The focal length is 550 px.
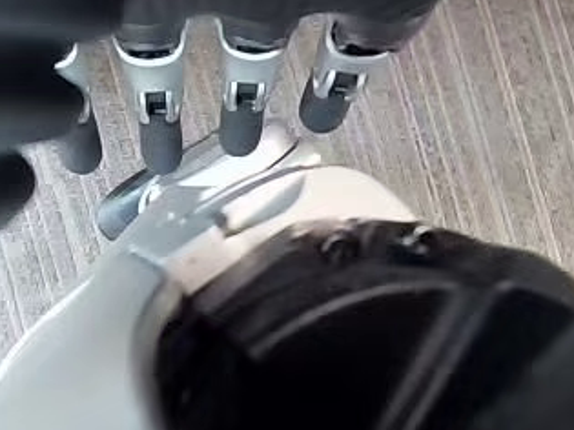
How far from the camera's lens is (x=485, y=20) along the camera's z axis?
2.315 ft

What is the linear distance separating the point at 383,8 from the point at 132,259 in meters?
0.084

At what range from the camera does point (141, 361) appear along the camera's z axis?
91 millimetres

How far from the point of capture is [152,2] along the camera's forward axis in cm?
7.9

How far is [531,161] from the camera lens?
2.435 feet

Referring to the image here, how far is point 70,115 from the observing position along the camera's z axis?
80 millimetres

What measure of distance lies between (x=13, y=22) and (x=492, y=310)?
8.2 centimetres

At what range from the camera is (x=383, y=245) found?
122 millimetres

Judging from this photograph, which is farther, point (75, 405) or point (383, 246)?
point (383, 246)

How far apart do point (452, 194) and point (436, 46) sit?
17.8cm

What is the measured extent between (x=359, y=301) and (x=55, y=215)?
23.11 inches

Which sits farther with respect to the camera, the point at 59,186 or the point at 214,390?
the point at 59,186

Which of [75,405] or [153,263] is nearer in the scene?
[75,405]

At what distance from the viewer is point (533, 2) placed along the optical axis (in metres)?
0.717

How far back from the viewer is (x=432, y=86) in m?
0.701

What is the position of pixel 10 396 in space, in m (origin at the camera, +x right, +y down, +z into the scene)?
(-0.051, 0.034, 0.095)

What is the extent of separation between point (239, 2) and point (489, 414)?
71mm

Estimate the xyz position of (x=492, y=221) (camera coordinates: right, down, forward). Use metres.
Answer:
(0.243, 0.006, 0.741)

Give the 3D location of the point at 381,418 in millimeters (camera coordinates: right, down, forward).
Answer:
(13, 29, 86)

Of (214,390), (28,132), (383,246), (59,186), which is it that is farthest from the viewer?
(59,186)

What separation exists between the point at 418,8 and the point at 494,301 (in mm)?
57

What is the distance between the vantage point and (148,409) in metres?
0.081

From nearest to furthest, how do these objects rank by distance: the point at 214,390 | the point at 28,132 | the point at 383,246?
1. the point at 28,132
2. the point at 214,390
3. the point at 383,246
